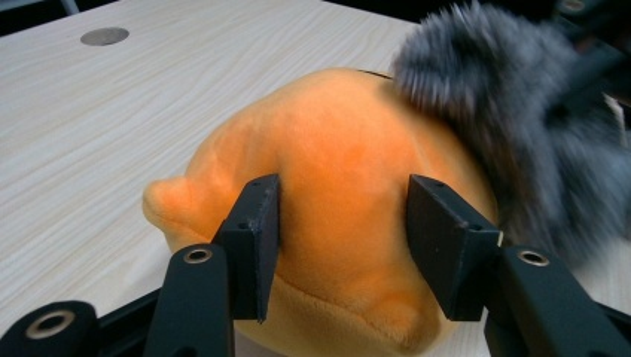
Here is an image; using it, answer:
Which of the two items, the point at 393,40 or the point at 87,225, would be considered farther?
the point at 393,40

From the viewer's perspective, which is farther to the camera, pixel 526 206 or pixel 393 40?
pixel 393 40

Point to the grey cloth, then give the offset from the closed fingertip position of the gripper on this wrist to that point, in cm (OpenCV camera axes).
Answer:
(521, 127), offset (5.4, -2.3, -1.3)

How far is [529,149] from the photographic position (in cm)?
10.0

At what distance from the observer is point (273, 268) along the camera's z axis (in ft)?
0.290

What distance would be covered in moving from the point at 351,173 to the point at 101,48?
0.367 meters

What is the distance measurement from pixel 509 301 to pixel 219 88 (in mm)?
283

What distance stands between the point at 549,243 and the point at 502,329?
0.055 meters

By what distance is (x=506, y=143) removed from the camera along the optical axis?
0.103m

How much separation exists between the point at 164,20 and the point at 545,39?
42.1cm

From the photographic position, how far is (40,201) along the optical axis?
0.652ft

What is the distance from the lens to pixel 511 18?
0.322ft

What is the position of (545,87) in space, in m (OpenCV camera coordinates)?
(0.071, -0.028, 0.099)

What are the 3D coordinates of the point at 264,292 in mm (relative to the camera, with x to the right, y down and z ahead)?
(-12, 27, 76)

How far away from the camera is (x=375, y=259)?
0.092 metres

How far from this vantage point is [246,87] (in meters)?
0.298

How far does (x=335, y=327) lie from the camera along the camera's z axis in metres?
0.090

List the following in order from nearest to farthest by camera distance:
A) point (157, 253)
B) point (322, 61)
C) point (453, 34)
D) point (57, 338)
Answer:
1. point (57, 338)
2. point (453, 34)
3. point (157, 253)
4. point (322, 61)
